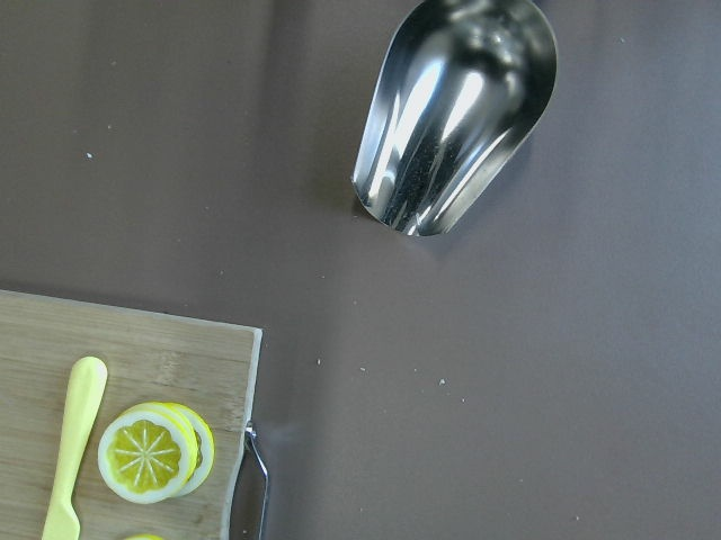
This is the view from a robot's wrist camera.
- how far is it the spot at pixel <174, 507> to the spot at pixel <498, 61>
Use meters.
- 0.337 m.
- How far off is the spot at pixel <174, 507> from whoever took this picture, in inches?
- 12.9 in.
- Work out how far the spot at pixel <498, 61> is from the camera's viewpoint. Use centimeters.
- 30.4 cm.
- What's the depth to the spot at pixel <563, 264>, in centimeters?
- 33.0 cm.
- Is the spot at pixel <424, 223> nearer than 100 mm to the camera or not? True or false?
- False.
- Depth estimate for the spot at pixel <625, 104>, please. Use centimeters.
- 32.8 cm.
